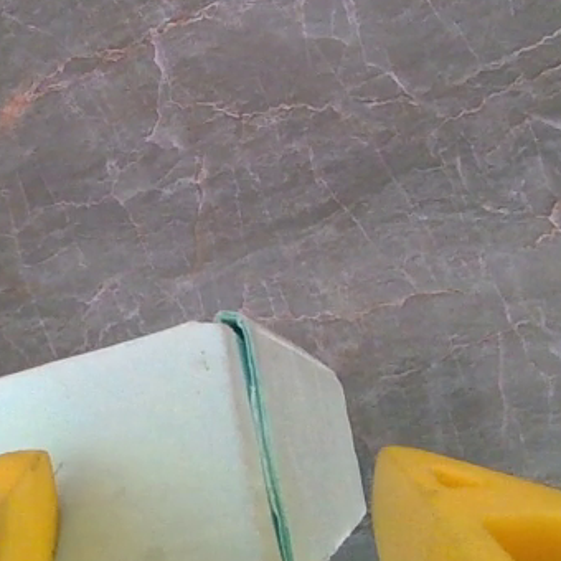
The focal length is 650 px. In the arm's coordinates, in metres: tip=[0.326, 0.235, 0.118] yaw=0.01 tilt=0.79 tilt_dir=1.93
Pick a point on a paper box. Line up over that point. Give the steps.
Paper box: at (197, 439)
Going straight down, the gripper lands at: (212, 479)
Error right in the image ≈ -0.002 m
Error up in the image ≈ 0.005 m
Image right, in the arm's axes = (cos(yaw), sin(yaw)) = (cos(0.01), sin(0.01)) = (1.000, 0.010)
Image up, in the arm's axes = (-sin(yaw), cos(yaw)) = (-0.010, 1.000)
Move = error right * image right + error up * image up = -0.002 * (1.000, 0.010) + 0.005 * (-0.010, 1.000) = (-0.002, 0.005) m
Target = tip + move = (0.326, 0.235) + (-0.002, 0.005) = (0.324, 0.240) m
Length of the move = sqrt((-0.002)^2 + 0.005^2) = 0.005 m
Lined up before the move (within 0.02 m)? 0.005 < 0.02, so yes
